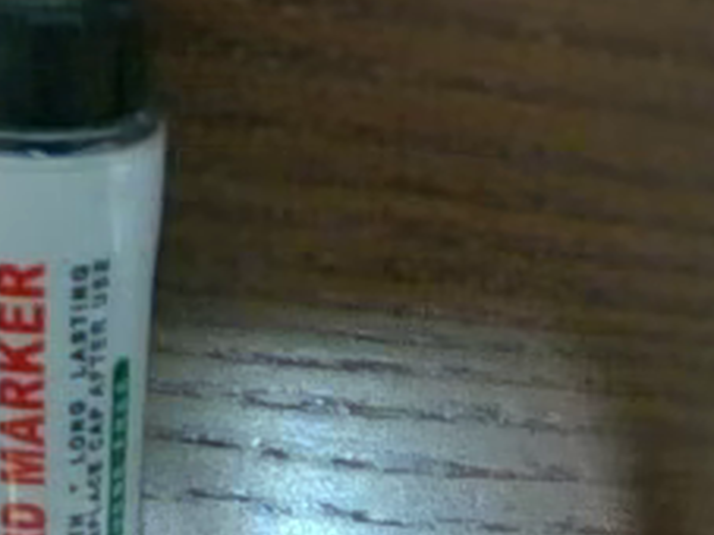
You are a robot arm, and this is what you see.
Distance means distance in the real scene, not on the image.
| the point at (x=202, y=505) ↔ the point at (x=161, y=347) distance | 0.016 meters |
| lens-to-point at (x=655, y=413) distance | 0.093 meters |
| nearer item, the point at (x=643, y=376) vs the point at (x=1, y=325) | the point at (x=1, y=325) |
| spatial distance the point at (x=539, y=448) to the point at (x=655, y=413) | 0.010 meters |
| real distance the point at (x=397, y=523) to the point at (x=1, y=325) | 0.045 meters |
| the point at (x=397, y=523) range from camera | 0.093 meters |
| distance from camera to the point at (x=539, y=448) | 0.092 meters |
